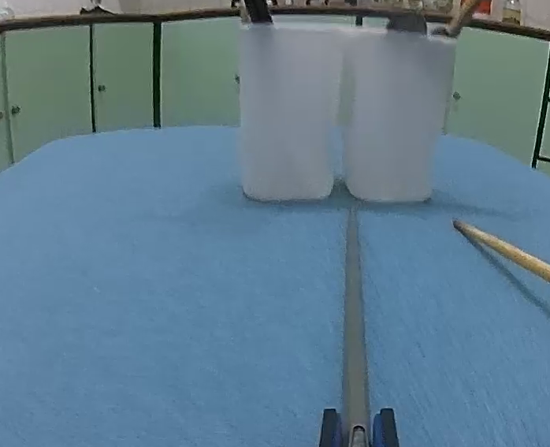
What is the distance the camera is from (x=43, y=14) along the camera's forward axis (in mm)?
2031

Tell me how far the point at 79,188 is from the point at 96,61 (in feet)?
5.42

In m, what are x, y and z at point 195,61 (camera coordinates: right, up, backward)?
(-0.373, 0.727, -2.075)

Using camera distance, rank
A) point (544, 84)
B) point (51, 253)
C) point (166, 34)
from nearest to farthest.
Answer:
point (51, 253) → point (544, 84) → point (166, 34)

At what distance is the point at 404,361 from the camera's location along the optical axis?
0.552ft

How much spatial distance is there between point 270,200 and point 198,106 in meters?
1.91

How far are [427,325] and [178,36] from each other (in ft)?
7.03

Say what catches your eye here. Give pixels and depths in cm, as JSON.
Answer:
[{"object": "table", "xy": [81, 314], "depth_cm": 20.0}, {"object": "grey metal chopstick", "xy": [353, 307], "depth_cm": 19.8}]

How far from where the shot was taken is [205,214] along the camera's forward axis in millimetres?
312

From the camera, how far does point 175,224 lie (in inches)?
11.71

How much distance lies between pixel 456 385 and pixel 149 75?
221.7cm

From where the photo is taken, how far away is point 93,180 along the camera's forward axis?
397 mm

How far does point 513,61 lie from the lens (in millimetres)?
1555

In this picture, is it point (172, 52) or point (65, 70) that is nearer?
point (65, 70)

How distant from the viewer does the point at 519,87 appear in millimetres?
1575

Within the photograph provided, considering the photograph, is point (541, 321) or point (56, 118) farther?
point (56, 118)

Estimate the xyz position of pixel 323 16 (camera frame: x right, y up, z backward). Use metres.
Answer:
(0.162, 0.828, -1.794)

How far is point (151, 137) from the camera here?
22.09 inches
